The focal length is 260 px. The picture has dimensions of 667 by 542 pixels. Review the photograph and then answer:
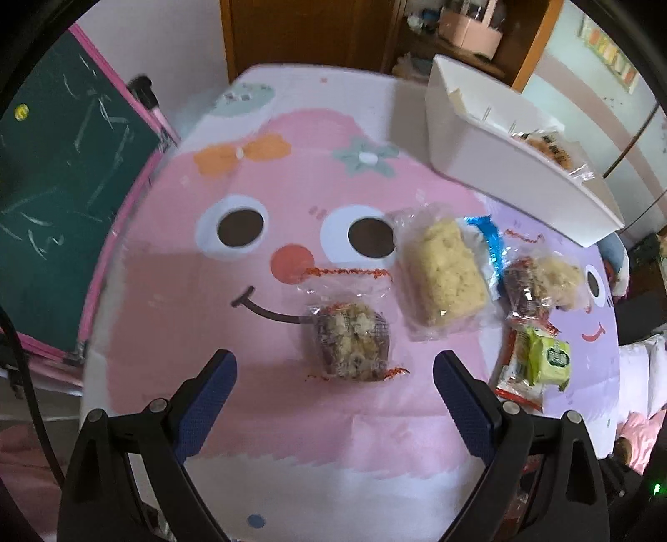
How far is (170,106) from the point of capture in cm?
72.1

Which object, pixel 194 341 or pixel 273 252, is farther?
pixel 273 252

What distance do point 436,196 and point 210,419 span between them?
0.855 feet

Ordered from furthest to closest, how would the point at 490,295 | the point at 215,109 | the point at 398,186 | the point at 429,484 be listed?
1. the point at 215,109
2. the point at 398,186
3. the point at 490,295
4. the point at 429,484

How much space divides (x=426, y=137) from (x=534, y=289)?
0.761ft

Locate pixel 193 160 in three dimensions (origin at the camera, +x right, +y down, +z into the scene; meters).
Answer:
(-0.157, -0.139, 0.236)

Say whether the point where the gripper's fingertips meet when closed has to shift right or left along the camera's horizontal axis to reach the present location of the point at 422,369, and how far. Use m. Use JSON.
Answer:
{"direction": "right", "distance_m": 0.066}

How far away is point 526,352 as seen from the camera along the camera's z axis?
0.530 ft

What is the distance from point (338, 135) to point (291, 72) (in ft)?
0.763

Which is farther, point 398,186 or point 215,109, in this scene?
point 215,109

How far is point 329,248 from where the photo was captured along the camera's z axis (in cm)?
20.3

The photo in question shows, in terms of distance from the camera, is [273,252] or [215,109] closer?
[273,252]

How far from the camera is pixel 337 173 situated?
0.237m

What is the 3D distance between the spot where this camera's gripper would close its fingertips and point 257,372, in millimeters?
66

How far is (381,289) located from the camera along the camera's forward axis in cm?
19.3

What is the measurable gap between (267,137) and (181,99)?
1.017 metres

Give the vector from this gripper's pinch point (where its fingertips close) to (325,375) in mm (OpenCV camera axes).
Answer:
(-4, 26, 31)

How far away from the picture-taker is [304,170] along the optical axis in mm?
235

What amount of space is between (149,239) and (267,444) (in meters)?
0.204

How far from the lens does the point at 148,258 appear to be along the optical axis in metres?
0.187

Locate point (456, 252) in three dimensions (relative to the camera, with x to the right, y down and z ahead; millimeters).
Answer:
(95, -23, 178)

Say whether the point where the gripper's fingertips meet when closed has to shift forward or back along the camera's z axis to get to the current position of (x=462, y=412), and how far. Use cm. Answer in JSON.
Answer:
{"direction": "back", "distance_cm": 5.1}

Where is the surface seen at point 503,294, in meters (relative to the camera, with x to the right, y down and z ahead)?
(0.152, 0.010, 0.190)

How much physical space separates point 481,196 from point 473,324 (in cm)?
15.7

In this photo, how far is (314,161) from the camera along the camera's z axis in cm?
24.2

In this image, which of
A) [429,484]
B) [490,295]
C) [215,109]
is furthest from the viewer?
[215,109]

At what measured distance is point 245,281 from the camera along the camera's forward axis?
0.614 ft
